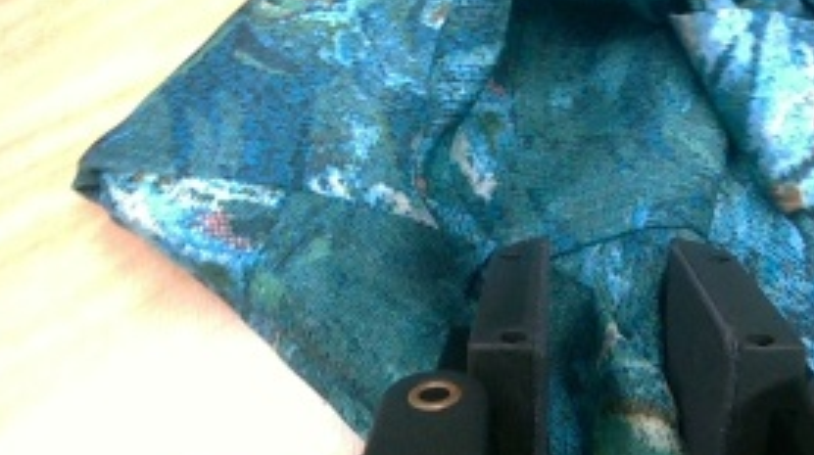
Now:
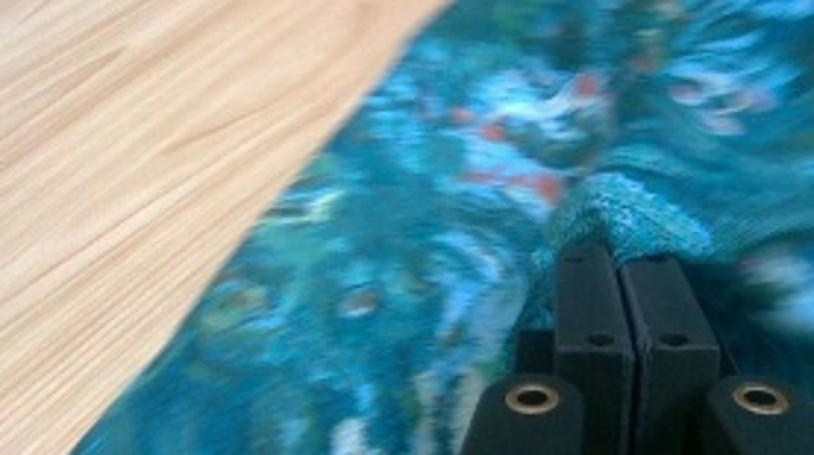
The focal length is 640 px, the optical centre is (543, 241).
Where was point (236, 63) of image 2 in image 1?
out of view
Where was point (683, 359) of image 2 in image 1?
on the gripper
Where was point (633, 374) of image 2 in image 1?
on the gripper
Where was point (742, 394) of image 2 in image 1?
on the gripper
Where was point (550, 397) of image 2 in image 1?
on the gripper
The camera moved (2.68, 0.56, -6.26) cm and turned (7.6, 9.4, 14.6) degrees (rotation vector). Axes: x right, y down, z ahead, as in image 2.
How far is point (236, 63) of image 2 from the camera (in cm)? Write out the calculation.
Same point in image 1: out of view, so can't triangulate
Depth by eye ≈ 23.8 cm
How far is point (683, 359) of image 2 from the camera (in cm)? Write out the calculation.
Same point in image 1: it moves with the camera, so can't triangulate
Depth by eye ≈ 7.6 cm
